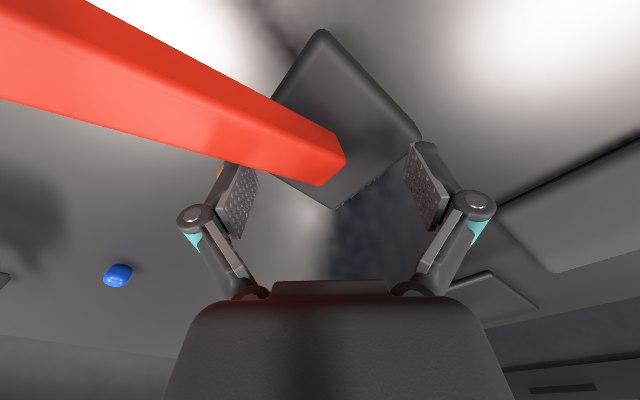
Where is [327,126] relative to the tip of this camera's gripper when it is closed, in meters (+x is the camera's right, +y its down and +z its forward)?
(-0.001, -0.025, 0.001)

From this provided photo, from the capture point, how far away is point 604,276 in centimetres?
32.3

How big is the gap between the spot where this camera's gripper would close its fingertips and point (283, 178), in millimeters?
44

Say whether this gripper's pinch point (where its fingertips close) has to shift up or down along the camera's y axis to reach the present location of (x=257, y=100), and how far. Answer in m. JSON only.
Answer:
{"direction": "up", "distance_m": 0.023}

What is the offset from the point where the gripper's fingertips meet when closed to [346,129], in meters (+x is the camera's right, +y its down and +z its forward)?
(0.011, -0.023, 0.003)

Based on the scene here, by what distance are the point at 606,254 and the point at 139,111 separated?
422 mm

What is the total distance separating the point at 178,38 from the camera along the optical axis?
129 mm

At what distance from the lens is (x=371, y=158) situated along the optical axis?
0.499ft

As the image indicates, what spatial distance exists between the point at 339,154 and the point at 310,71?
0.044 meters

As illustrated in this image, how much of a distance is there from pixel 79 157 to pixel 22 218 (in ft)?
0.483

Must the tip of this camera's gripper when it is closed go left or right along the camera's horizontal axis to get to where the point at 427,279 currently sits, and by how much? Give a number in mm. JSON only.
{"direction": "right", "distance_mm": 31}

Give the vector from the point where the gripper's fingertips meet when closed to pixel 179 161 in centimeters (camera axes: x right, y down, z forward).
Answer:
(-12.3, -1.3, 5.5)

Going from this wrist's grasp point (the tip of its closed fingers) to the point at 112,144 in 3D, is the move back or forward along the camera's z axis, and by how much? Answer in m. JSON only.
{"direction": "forward", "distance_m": 0.044}

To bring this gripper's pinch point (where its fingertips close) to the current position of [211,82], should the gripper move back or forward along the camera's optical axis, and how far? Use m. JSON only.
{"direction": "back", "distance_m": 0.053}

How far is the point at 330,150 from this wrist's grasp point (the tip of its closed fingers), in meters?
0.018

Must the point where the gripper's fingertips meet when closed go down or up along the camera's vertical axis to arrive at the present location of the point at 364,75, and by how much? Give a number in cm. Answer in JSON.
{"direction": "up", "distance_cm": 4.7}

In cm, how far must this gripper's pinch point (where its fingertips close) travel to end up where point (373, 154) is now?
3.5

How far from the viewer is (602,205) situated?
0.641ft

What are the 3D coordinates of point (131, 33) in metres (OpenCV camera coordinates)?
(-0.057, -0.050, 0.068)

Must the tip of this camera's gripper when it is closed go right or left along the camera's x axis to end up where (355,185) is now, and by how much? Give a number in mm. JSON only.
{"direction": "right", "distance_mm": 21}
